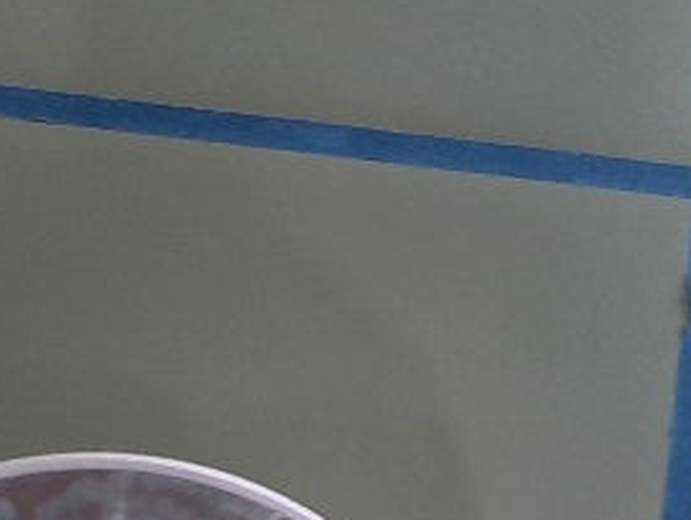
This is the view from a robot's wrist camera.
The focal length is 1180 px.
Euclidean point (325, 197)–point (6, 110) (cm): 10.4
Euclidean point (128, 398)–point (138, 39) (cm): 11.3
point (128, 398) distance from lens (cm): 36.9
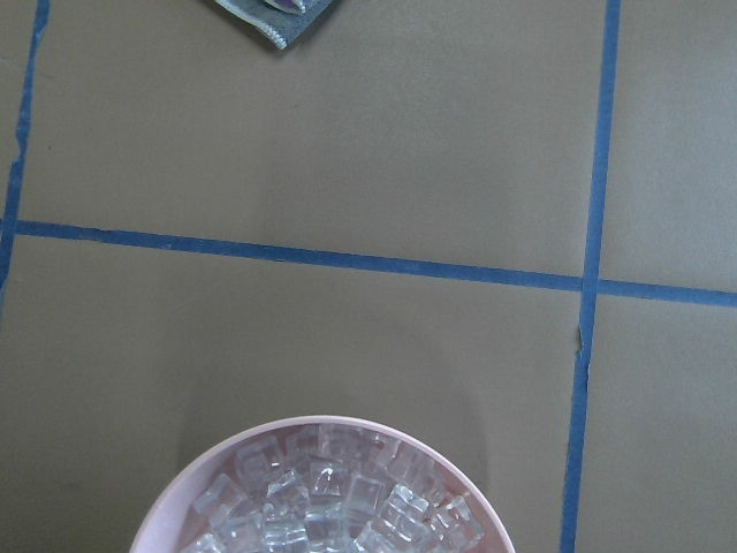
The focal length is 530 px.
Euclidean point (234, 383)–point (554, 206) (cm): 25.0
Euclidean point (150, 61)–point (340, 423) (cm): 28.7
point (234, 383) distance from lens (cm): 36.2
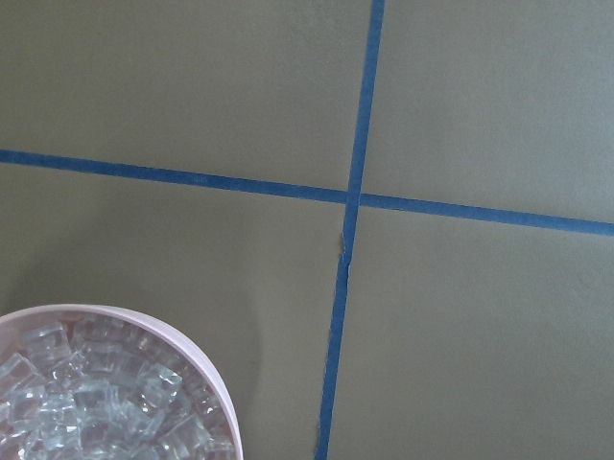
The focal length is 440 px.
Euclidean point (135, 123)–point (278, 62) (cm): 12.2
Euclidean point (282, 33)–point (32, 379) (cm): 30.9
point (594, 263) distance from lens (cm): 35.6
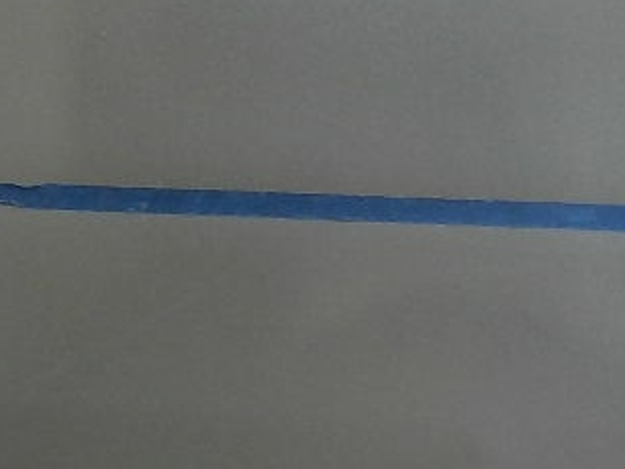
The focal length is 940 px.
Euclidean point (178, 459)–point (50, 339) (cm): 6.8
Euclidean point (391, 80)–point (92, 78) (cm): 11.6
point (385, 66) distance from lens (cm): 36.6
